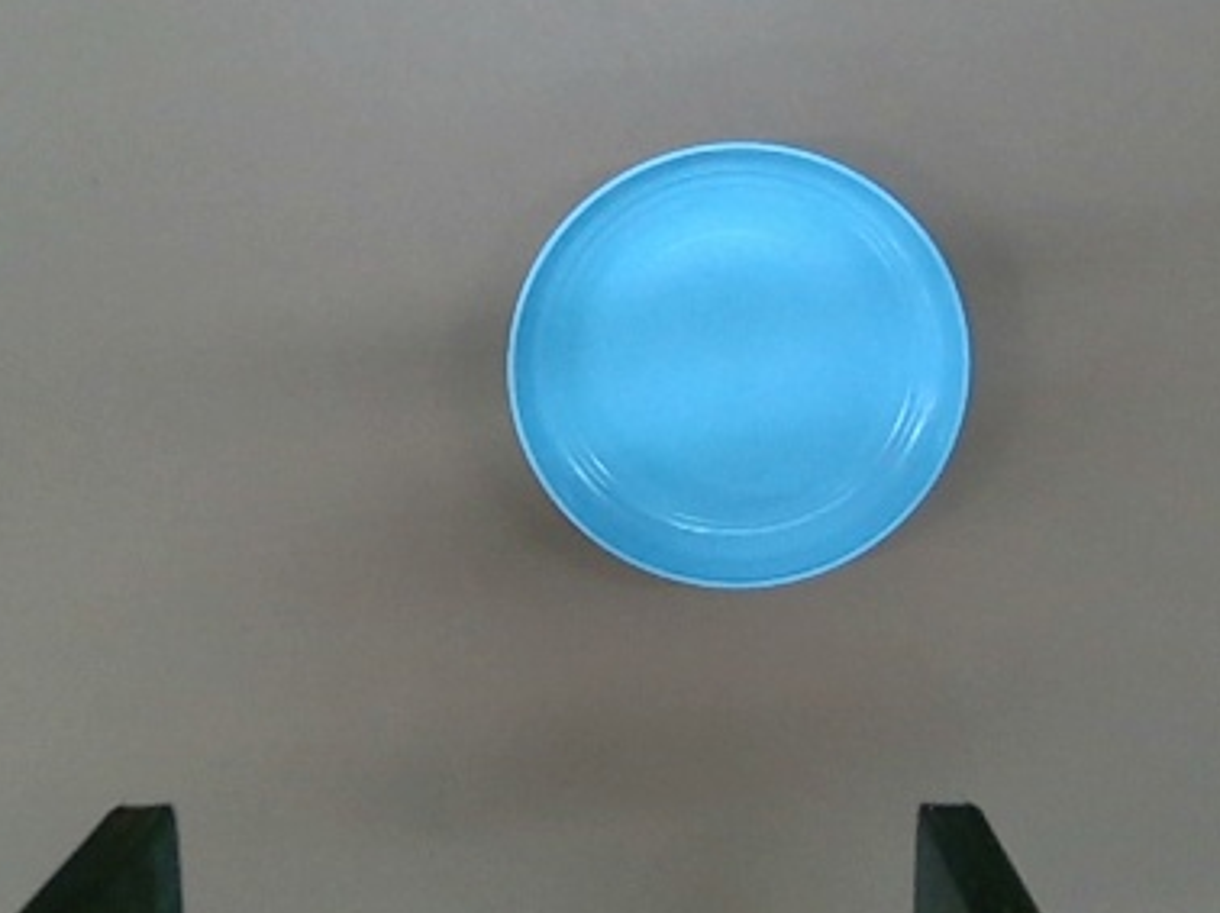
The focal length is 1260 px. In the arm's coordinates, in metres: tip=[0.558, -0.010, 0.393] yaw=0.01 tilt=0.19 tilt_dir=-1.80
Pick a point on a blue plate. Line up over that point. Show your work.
Blue plate: at (740, 369)
Going straight down, the gripper lands at: (647, 256)
Error right in the picture ≈ 0.040 m
Error up in the picture ≈ -0.051 m
Picture right, in the arm's axes = (cos(yaw), sin(yaw)) = (cos(0.01), sin(0.01)) = (1.000, 0.010)
Picture up, in the arm's axes = (-sin(yaw), cos(yaw)) = (-0.010, 1.000)
Move = error right · picture right + error up · picture up = 0.040 · (1.000, 0.010) + (-0.051) · (-0.010, 1.000) = (0.041, -0.051) m
Target = tip + move = (0.558, -0.010) + (0.041, -0.051) = (0.599, -0.061) m
Distance to move = √(0.041² + (-0.051)²) = 0.065 m
Already lined up (within 0.02 m)? 0.065 ≥ 0.02, so no
